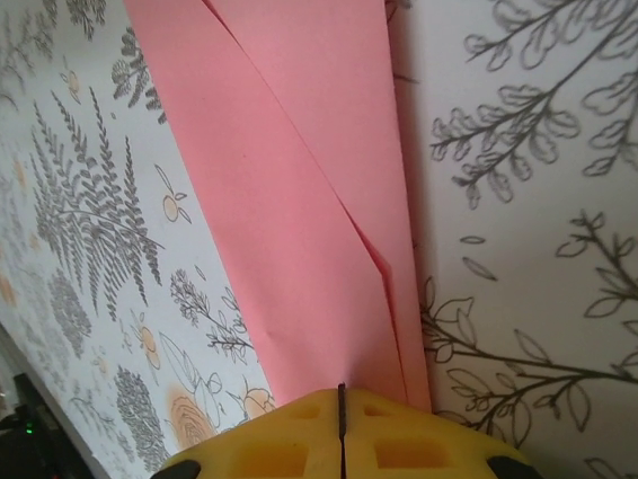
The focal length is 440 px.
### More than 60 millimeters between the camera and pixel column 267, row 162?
Yes.

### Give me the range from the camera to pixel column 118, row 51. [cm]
13.2 centimeters.

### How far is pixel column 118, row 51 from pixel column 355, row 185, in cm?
9.8 centimeters.

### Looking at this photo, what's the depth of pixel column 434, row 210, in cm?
6.8 centimeters.

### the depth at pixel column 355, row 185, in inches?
3.0 inches.

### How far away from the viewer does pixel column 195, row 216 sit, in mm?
123 millimeters.

